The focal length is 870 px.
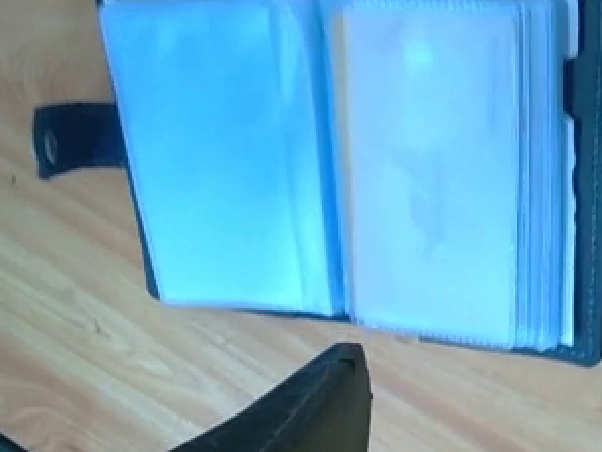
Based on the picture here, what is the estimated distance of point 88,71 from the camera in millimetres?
315

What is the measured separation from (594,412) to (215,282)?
0.124 meters

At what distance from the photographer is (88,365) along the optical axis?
1.184 feet

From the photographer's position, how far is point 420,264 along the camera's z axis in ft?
0.802

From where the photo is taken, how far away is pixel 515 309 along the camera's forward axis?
0.231 metres

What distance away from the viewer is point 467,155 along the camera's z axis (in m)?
0.227

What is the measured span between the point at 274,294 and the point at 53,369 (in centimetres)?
13.5

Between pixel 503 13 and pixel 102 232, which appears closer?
pixel 503 13

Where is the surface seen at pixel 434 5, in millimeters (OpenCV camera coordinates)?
(34, -56, 221)

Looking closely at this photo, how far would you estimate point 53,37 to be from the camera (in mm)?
320

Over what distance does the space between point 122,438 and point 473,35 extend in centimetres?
22.5

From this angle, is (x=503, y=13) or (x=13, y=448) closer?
(x=503, y=13)

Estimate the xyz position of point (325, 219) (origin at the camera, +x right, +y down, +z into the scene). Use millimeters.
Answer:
(8, -2, 260)

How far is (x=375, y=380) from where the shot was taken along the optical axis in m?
0.281

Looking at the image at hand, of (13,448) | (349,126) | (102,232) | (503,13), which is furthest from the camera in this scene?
(13,448)

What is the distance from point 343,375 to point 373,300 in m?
0.128

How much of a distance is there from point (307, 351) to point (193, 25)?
109 mm

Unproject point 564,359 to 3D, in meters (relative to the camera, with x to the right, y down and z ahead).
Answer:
(0.073, 0.037, 0.233)

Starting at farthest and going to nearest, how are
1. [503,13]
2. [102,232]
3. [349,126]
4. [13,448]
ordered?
[13,448], [102,232], [349,126], [503,13]

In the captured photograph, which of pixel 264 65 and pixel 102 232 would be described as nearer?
pixel 264 65

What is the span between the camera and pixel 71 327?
0.360 metres

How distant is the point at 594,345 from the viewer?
0.226 metres

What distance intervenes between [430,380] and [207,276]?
77 mm
